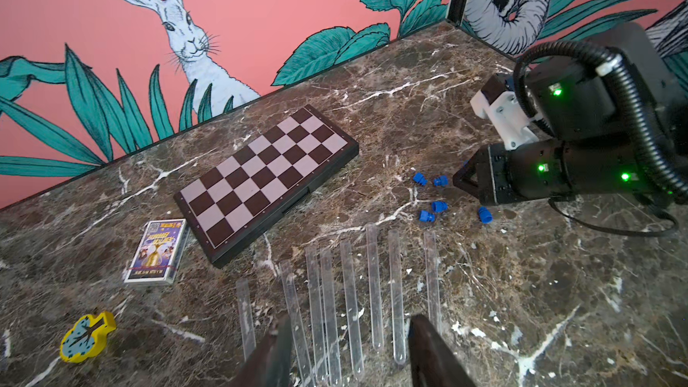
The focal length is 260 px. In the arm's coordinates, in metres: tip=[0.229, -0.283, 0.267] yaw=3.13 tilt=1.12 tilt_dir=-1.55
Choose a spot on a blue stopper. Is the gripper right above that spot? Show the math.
Blue stopper: at (484, 214)
Spot straight below the gripper: (358, 368)
Offset right in the image: about 0.188 m
Offset up in the image: about 0.172 m
Image right, in the arm's axes = (cos(yaw), sin(yaw)) = (cos(3.13), sin(3.13)) = (-1.000, 0.012)
Image up, in the arm's axes = (-sin(yaw), cos(yaw)) = (-0.012, -1.000)
Move = offset right * image right + offset up * image up = 0.188 * (-1.000, 0.012) + 0.172 * (-0.012, -1.000) = (-0.190, -0.170) m
Target = tip + move = (0.229, -0.283) + (-0.190, -0.170) = (0.039, -0.453) m
Distance to move = sqrt((-0.190)^2 + (-0.170)^2) = 0.255 m
Lined up (within 0.02 m)? 0.255 >= 0.02, so no
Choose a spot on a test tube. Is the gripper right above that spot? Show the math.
Test tube: at (287, 275)
Spot straight below the gripper: (358, 368)
Offset right in the image: about -0.096 m
Offset up in the image: about 0.100 m
Image right, in the arm's axes = (cos(yaw), sin(yaw)) = (cos(3.13), sin(3.13)) = (-1.000, 0.012)
Image up, in the arm's axes = (-sin(yaw), cos(yaw)) = (-0.012, -1.000)
Move = offset right * image right + offset up * image up = -0.096 * (-1.000, 0.012) + 0.100 * (-0.012, -1.000) = (0.095, -0.101) m
Target = tip + move = (0.229, -0.283) + (0.095, -0.101) = (0.324, -0.384) m
Distance to move = sqrt(0.095^2 + (-0.101)^2) = 0.139 m
Lined up (within 0.02 m)? 0.139 >= 0.02, so no
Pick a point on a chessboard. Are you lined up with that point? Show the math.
Chessboard: at (233, 203)
Spot straight below the gripper: (358, 368)
Offset right in the image: about -0.186 m
Offset up in the image: about 0.196 m
Image right, in the arm's axes = (cos(yaw), sin(yaw)) = (cos(3.13), sin(3.13)) = (-1.000, 0.012)
Image up, in the arm's axes = (-sin(yaw), cos(yaw)) = (-0.012, -1.000)
Move = offset right * image right + offset up * image up = -0.186 * (-1.000, 0.012) + 0.196 * (-0.012, -1.000) = (0.184, -0.198) m
Target = tip + move = (0.229, -0.283) + (0.184, -0.198) = (0.413, -0.481) m
Distance to move = sqrt(0.184^2 + (-0.198)^2) = 0.270 m
Lined up (within 0.02 m)? 0.270 >= 0.02, so no
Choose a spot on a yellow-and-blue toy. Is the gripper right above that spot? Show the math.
Yellow-and-blue toy: at (84, 341)
Spot straight below the gripper: (358, 368)
Offset right in the image: about -0.339 m
Offset up in the image: about 0.025 m
Image right, in the arm's axes = (cos(yaw), sin(yaw)) = (cos(3.13), sin(3.13)) = (-1.000, 0.012)
Image up, in the arm's axes = (-sin(yaw), cos(yaw)) = (-0.012, -1.000)
Move = offset right * image right + offset up * image up = -0.339 * (-1.000, 0.012) + 0.025 * (-0.012, -1.000) = (0.339, -0.029) m
Target = tip + move = (0.229, -0.283) + (0.339, -0.029) = (0.568, -0.312) m
Distance to move = sqrt(0.339^2 + (-0.029)^2) = 0.340 m
Lined up (within 0.02 m)? 0.340 >= 0.02, so no
